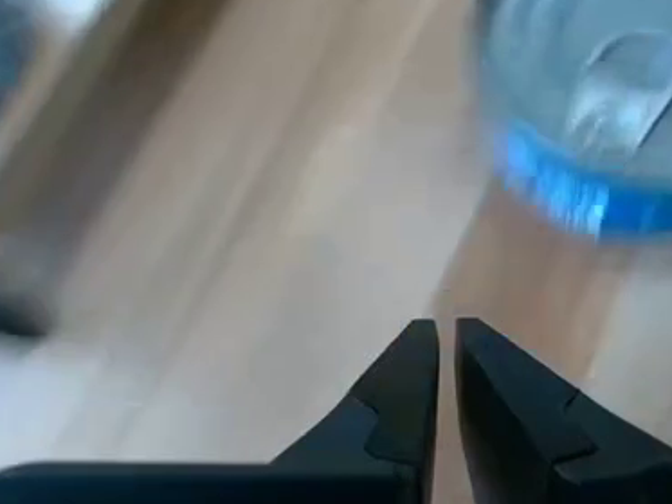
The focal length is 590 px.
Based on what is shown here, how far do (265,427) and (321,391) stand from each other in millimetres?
18

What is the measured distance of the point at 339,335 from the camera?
0.16 meters

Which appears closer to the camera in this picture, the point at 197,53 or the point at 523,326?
the point at 523,326

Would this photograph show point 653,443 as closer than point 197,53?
Yes

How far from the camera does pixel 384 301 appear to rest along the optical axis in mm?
162

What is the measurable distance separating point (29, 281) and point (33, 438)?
2.12 inches

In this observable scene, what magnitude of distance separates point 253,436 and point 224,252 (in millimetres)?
57

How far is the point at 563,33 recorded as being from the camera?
13.5 centimetres

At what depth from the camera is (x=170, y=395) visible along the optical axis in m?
0.18

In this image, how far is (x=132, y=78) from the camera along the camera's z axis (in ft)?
0.75

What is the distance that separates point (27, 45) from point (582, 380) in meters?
0.18

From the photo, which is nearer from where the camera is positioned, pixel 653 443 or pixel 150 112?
pixel 653 443

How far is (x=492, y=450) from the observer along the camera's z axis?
0.251 ft

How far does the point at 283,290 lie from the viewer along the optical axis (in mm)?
175

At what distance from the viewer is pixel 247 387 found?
169 millimetres

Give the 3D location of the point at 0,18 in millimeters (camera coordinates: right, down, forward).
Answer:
(-101, -71, 186)

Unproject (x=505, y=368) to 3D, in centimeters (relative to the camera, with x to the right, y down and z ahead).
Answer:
(2.4, 1.7, 8.1)

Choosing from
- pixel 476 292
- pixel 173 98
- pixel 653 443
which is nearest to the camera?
pixel 653 443

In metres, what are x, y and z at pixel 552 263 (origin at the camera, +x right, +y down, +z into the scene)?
(0.057, 0.003, 0.148)

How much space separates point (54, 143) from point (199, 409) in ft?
0.41

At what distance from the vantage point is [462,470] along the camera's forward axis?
14.0 cm

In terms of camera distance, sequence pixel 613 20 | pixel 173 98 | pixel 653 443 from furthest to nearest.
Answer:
pixel 173 98 > pixel 613 20 > pixel 653 443

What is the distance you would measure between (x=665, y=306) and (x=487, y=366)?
0.258 ft
